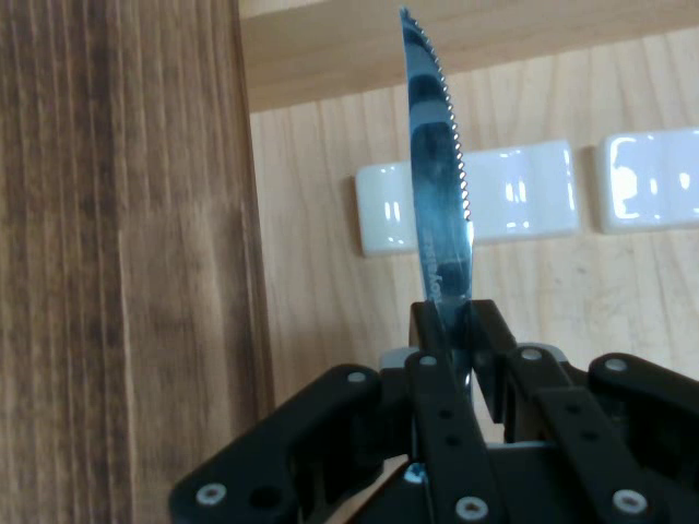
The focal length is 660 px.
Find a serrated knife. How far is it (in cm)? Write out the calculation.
Pixel: (436, 198)
Endpoints: (414, 199), (468, 194)
Span in pixels = √((468 − 414)² + (199 − 194)²) = 54 px
Physical span ≈ 1.6 cm
Distance = focal length × physical span / span in pixels = 660 × 1.6 / 54 = 19.6 cm
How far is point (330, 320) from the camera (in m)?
0.339
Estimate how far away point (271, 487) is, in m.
0.107
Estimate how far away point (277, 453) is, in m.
0.116
